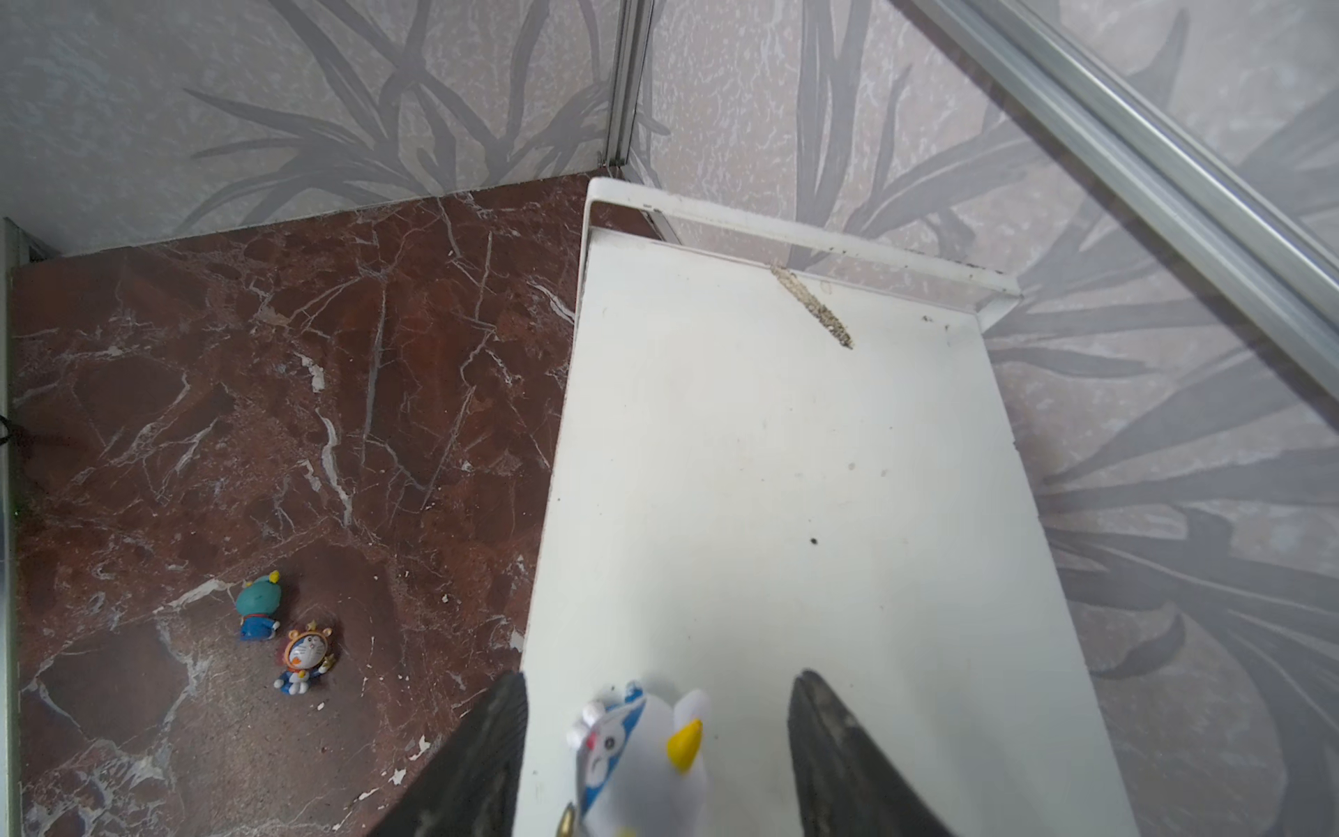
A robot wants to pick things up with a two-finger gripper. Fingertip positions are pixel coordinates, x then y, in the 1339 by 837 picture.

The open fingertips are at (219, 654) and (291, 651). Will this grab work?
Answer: No

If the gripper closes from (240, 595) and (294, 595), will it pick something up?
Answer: Yes

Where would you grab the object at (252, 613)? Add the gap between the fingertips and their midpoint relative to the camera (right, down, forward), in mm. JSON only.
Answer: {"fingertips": [[229, 617], [299, 601]], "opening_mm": 50, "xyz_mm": [-330, 150, 402]}

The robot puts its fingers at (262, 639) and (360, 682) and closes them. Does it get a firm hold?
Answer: No

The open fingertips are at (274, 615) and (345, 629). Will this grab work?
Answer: No

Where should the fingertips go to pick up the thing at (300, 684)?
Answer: [[280, 656], [342, 665]]

